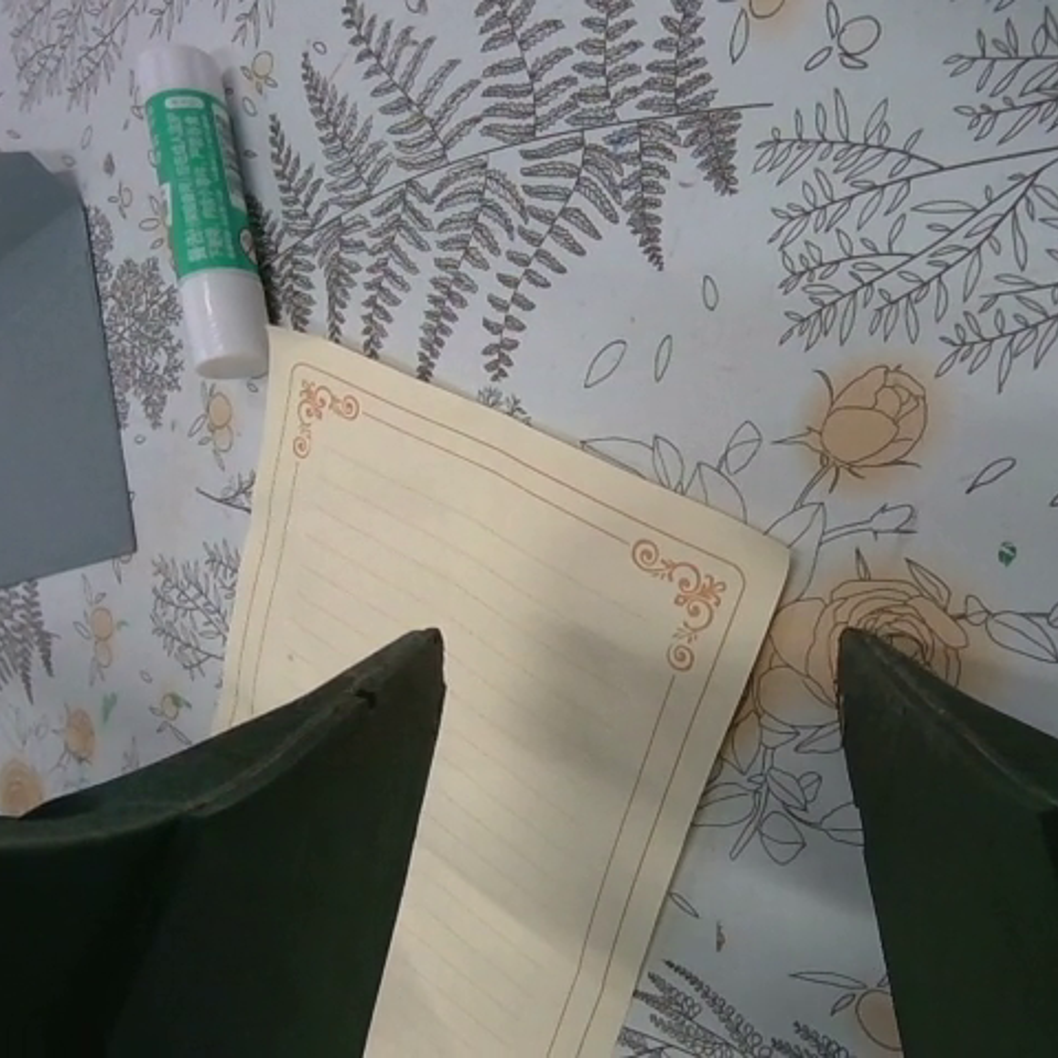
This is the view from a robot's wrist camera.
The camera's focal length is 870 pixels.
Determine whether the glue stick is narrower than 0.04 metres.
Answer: Yes
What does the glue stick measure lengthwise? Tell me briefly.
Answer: Looks like 0.083 metres.
